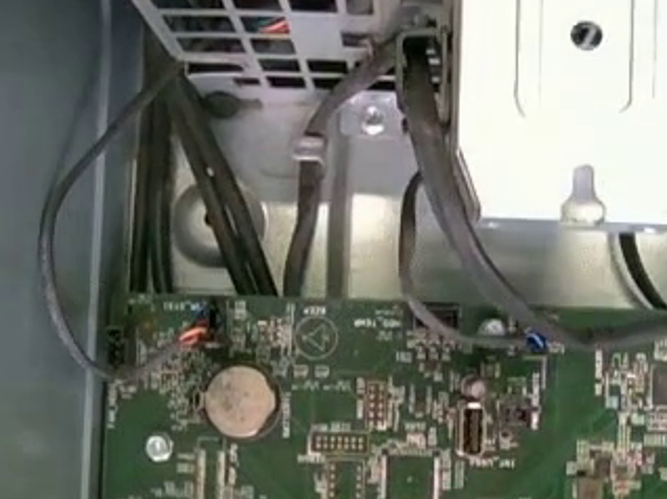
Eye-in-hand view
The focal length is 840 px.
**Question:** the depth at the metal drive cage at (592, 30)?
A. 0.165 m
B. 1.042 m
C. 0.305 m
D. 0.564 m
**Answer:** A

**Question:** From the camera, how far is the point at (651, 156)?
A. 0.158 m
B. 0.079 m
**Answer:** A

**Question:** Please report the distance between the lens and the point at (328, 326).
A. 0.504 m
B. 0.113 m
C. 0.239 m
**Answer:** C

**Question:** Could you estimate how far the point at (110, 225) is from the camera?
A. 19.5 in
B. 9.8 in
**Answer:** B

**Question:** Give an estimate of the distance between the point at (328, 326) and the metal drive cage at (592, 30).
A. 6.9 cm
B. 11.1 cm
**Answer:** B

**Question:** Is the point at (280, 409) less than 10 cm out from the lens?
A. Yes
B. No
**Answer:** B

